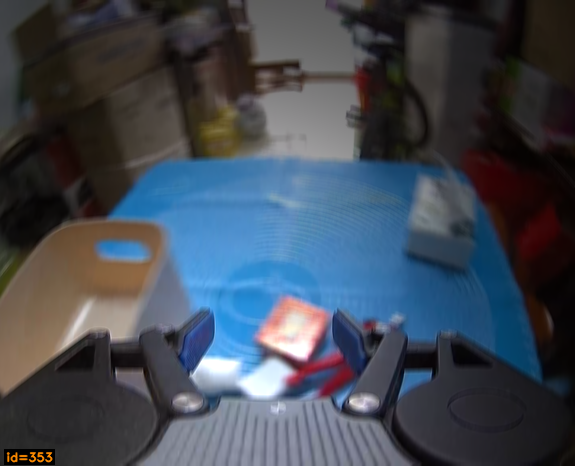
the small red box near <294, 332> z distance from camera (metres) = 0.27
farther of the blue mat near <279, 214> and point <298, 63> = point <298, 63>
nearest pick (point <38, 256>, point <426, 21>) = point <38, 256>
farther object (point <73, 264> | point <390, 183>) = point <390, 183>
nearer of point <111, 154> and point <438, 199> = point <438, 199>
